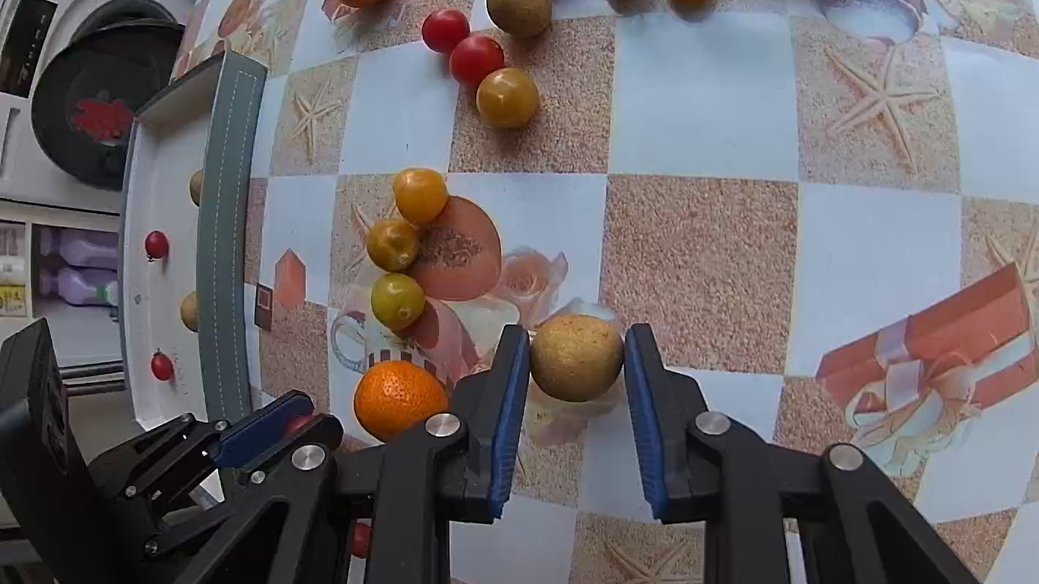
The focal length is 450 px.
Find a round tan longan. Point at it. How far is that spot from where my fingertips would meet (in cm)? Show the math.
Where the fingertips would meet: pixel (578, 351), depth ≈ 12.9 cm
Round tan longan: pixel (576, 357), depth ≈ 12.4 cm
Ahead = object depth - fingertip depth = 12.4 - 12.9 = -0.5 cm
Right of the fingertips ≈ 0.0 cm
Down from the fingertips ≈ 0.0 cm
Straight-line distance = sqrt(ahead^2 + right^2 + down^2) = sqrt((-0.5)^2 + 0.0^2 + 0.0^2) = 0.5 cm
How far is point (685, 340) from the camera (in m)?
0.14
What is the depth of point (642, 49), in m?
0.16
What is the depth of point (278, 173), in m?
0.21
